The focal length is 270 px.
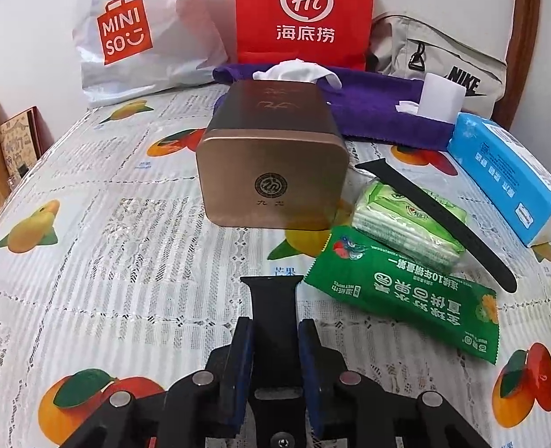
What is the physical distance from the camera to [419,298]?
0.393ft

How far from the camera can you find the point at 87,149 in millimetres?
257

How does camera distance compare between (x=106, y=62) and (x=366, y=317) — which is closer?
(x=366, y=317)

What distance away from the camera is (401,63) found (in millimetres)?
404

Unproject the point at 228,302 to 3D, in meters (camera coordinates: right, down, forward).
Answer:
(-0.024, 0.039, 0.131)

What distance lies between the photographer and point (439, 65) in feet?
1.245

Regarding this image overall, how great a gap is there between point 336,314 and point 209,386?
0.080 meters

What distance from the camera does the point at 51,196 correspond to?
0.196 meters

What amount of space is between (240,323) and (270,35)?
451mm

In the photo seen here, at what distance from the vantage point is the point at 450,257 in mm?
131

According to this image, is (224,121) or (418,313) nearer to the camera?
(418,313)

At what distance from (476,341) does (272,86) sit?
221mm

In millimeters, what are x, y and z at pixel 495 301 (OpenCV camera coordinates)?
(142, 44, 127)

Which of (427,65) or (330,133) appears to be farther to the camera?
(427,65)

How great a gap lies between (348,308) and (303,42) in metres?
0.435

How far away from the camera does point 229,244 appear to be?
159 mm

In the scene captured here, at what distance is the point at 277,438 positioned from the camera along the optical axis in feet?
0.279

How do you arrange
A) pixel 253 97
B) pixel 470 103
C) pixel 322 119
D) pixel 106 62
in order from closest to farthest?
pixel 322 119
pixel 253 97
pixel 106 62
pixel 470 103

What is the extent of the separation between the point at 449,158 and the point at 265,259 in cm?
25.9

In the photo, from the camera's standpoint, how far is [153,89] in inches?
14.43

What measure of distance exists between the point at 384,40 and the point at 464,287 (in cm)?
48.9

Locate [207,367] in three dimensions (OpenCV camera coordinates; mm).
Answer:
(-23, 48, 81)

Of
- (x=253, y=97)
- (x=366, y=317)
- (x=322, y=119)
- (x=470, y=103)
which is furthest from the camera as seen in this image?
(x=470, y=103)
